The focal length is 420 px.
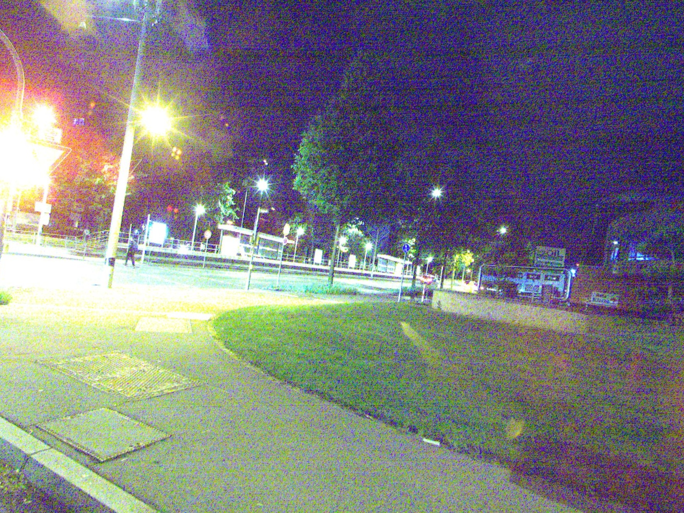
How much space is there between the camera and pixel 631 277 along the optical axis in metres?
56.1

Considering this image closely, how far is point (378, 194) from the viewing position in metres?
23.7

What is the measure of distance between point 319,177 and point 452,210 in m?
15.6

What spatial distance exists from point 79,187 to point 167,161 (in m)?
22.6

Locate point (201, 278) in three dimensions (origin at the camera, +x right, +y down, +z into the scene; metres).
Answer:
(-8.00, 1.20, 23.50)

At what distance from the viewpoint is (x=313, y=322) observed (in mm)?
7896

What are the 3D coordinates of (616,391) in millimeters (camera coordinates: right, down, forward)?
(3175, 1512, 5013)

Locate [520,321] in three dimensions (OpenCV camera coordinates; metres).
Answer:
(3.19, 1.12, 7.70)

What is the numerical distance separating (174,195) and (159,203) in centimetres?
985

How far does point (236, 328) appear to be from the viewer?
7723mm

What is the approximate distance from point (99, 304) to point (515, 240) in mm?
58525

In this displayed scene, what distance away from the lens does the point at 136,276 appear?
19502mm

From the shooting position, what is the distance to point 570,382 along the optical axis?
5180 mm

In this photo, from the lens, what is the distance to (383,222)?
25689 mm

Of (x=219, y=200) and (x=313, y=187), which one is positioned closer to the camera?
(x=313, y=187)

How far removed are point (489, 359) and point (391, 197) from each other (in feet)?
61.0

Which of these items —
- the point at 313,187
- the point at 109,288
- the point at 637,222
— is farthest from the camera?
the point at 637,222

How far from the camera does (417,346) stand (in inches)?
243

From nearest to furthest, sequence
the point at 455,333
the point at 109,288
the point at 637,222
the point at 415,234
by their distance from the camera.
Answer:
the point at 455,333 < the point at 109,288 < the point at 415,234 < the point at 637,222

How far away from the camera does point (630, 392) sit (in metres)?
5.04

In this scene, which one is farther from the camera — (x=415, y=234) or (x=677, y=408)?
(x=415, y=234)

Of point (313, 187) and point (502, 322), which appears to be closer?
point (502, 322)

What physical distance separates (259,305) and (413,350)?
7231 millimetres
